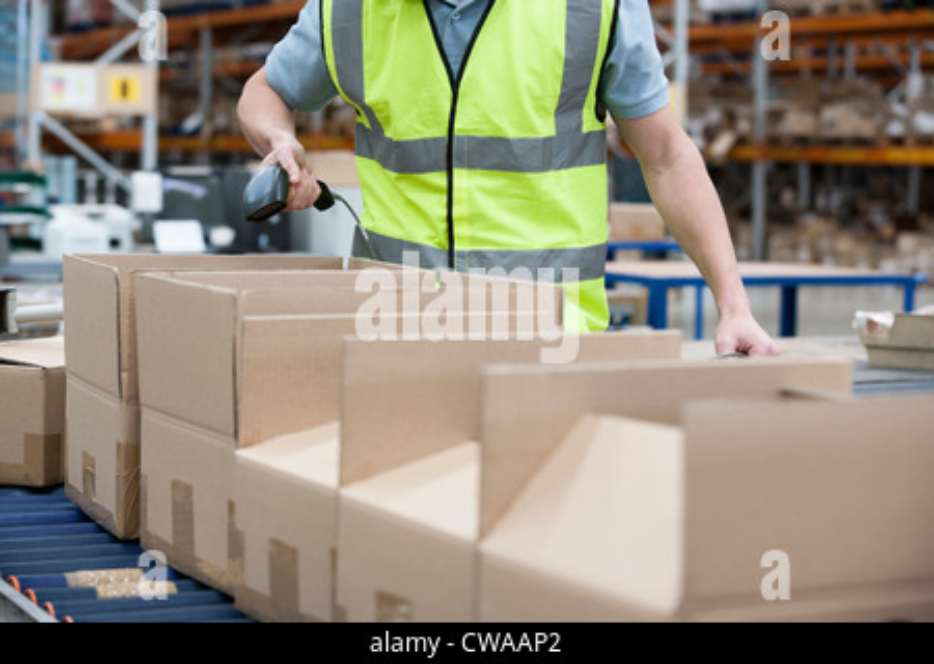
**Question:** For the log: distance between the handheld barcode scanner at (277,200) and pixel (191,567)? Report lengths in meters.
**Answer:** 0.60 m.

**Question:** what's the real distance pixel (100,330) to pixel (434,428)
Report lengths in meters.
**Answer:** 0.63 m.

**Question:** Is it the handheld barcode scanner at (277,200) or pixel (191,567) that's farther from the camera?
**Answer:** The handheld barcode scanner at (277,200).

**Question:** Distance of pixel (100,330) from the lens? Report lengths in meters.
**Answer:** 2.64 m.

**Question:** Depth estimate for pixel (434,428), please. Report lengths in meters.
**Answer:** 2.18 m.

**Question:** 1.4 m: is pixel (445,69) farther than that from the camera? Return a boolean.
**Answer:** True

